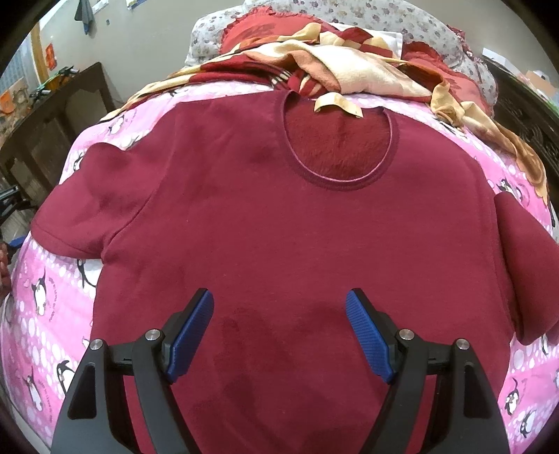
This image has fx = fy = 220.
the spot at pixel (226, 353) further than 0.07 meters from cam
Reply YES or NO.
YES

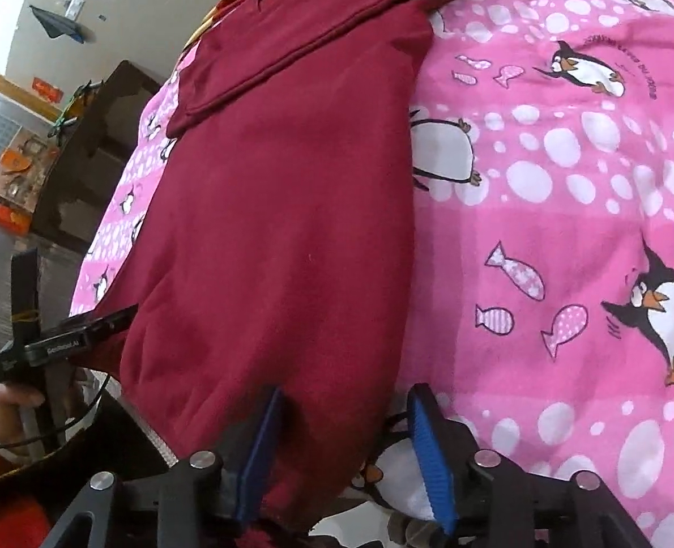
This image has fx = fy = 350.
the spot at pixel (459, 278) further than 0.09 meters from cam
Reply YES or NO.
YES

